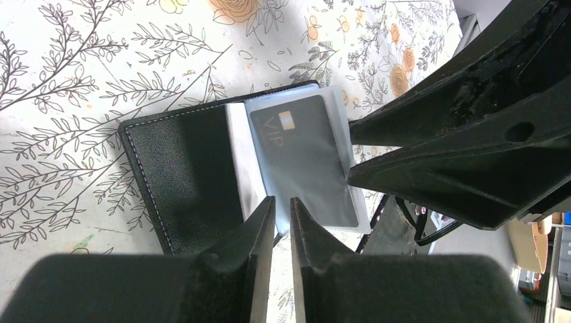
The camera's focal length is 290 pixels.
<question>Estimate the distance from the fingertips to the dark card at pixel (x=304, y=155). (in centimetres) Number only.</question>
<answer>3.9</answer>
